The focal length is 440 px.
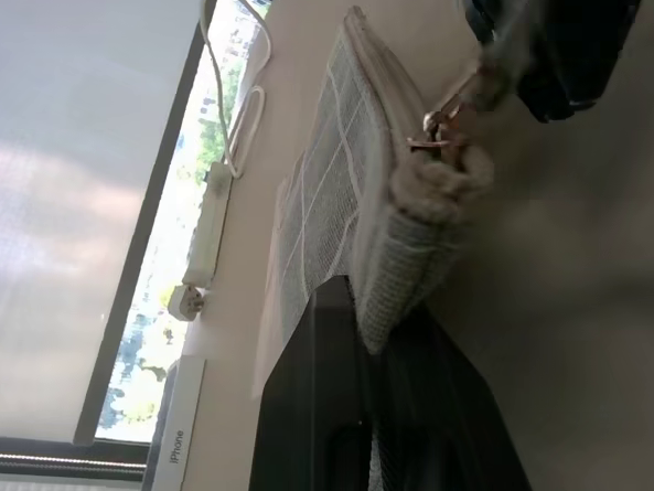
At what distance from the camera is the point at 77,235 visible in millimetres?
772

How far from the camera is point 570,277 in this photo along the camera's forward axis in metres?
0.098

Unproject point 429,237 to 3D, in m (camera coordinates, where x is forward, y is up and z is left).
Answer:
(0.061, 0.001, -0.014)

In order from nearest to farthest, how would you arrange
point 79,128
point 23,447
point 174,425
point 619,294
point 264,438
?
point 264,438 < point 619,294 < point 174,425 < point 23,447 < point 79,128

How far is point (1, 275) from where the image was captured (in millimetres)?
710

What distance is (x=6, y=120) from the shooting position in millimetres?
764

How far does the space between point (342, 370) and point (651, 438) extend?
61mm

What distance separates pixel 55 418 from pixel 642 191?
828 mm

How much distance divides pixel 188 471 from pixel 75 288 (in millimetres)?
489

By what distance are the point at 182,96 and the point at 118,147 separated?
0.181 meters

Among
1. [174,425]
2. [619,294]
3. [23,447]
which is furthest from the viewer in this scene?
[23,447]

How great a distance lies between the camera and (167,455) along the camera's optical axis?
1.321ft

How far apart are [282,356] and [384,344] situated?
1.6cm

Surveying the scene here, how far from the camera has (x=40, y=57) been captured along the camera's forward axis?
803 mm

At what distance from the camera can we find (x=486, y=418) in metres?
0.061

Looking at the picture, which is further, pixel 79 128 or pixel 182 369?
pixel 79 128

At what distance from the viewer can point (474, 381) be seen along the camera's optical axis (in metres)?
0.063

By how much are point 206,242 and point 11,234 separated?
43.6cm

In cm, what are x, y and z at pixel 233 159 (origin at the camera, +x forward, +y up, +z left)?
(61.2, 12.0, 13.1)

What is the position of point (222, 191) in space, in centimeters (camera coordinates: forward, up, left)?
(57.9, 7.1, 13.9)

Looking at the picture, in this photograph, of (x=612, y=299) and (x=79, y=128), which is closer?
(x=612, y=299)

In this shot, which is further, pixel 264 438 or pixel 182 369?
pixel 182 369

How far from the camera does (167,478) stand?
0.395m
